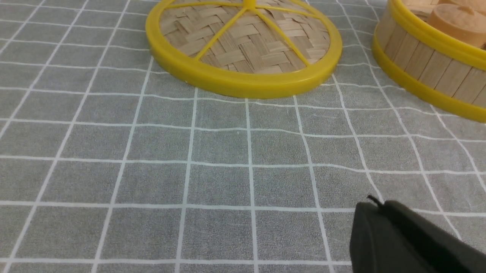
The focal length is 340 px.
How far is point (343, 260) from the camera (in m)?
0.22
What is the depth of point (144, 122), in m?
0.28
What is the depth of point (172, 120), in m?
0.29
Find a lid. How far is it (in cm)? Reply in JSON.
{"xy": [270, 42], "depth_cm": 34.7}
